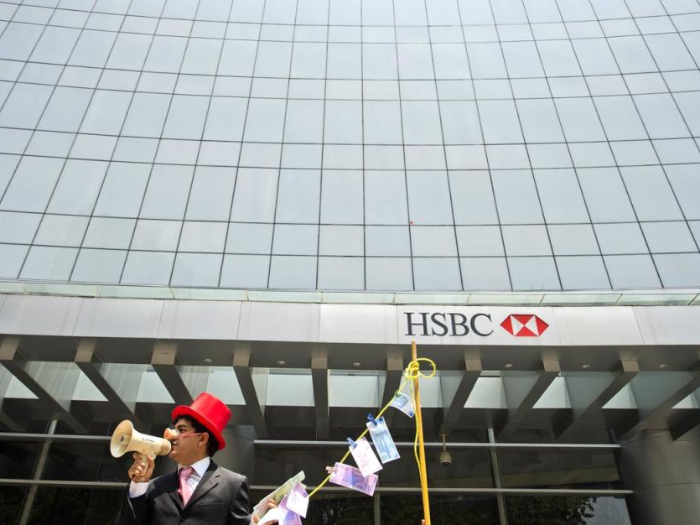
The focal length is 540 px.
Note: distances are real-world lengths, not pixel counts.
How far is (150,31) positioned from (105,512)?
1538 cm

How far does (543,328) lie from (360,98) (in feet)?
33.4

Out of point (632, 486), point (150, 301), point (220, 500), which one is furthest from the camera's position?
point (632, 486)

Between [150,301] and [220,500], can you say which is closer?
[220,500]

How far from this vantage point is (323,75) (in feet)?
59.5

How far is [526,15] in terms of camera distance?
2004cm

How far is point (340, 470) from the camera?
22.2 ft

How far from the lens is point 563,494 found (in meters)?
13.7

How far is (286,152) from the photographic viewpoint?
1605 centimetres

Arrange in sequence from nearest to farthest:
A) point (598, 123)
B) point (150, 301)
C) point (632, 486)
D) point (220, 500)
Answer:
point (220, 500)
point (150, 301)
point (632, 486)
point (598, 123)

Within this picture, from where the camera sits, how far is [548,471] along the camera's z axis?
14.0 metres

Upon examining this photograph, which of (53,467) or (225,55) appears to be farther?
(225,55)

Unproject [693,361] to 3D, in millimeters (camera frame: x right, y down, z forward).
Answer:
(6712, 1924, 10715)

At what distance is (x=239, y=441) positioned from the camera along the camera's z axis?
1349cm

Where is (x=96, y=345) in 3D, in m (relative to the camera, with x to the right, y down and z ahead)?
(-4.96, 1.64, 10.60)

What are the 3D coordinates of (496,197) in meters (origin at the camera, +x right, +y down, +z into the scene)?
(4.09, -1.81, 15.24)

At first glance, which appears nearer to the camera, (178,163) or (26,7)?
(178,163)

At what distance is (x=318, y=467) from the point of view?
1393cm

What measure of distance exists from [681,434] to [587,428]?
1.98m

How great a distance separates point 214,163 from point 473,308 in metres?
8.81

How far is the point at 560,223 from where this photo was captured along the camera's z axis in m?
14.6

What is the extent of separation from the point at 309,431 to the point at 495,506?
16.4 feet

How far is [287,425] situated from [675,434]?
9.31 meters
